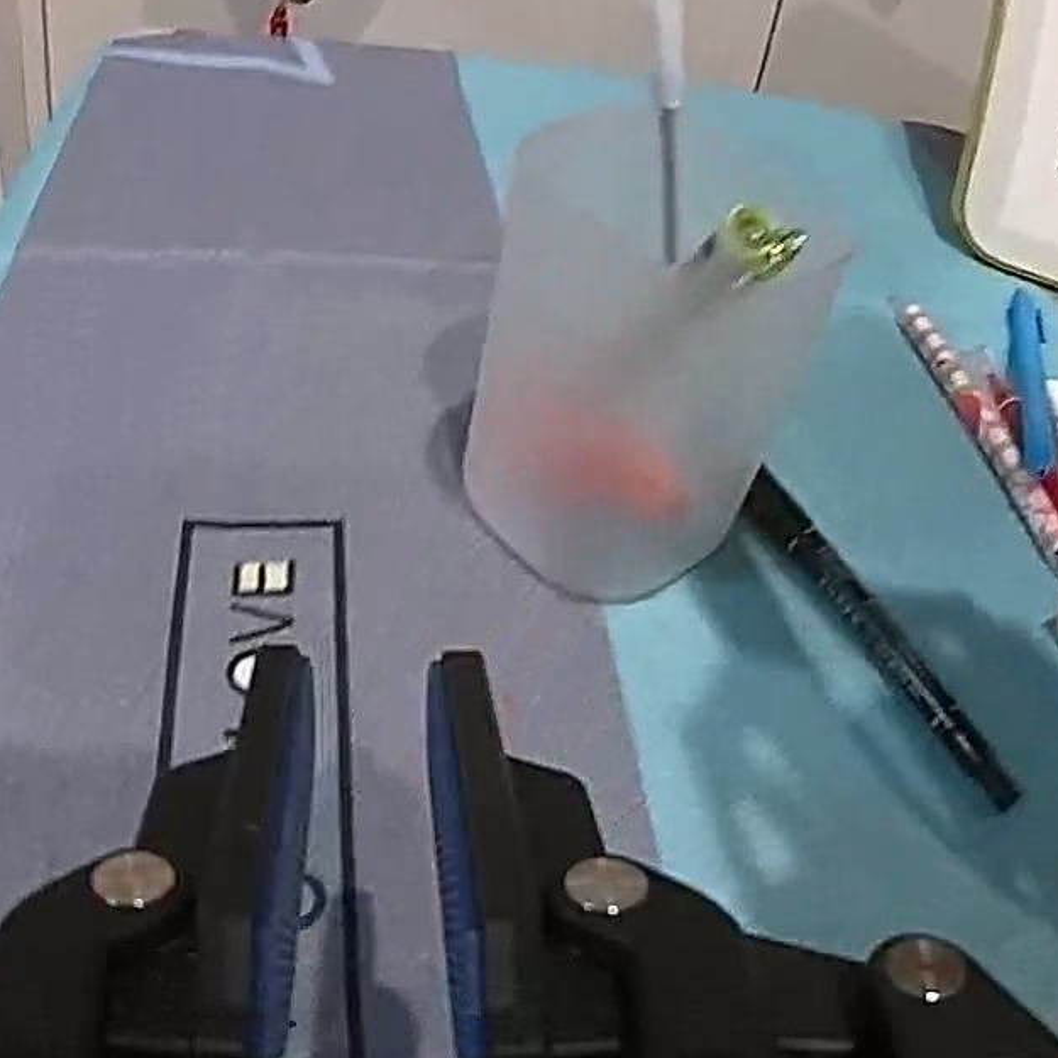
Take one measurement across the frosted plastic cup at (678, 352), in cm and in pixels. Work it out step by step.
Actual size ≈ 6.8 cm
Edges: (490, 321), (802, 373)
Size in pixels = √((802 − 490)² + (373 − 321)²) = 316 px
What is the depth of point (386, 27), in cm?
68.0
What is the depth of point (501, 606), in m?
0.240
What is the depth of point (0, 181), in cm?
69.5
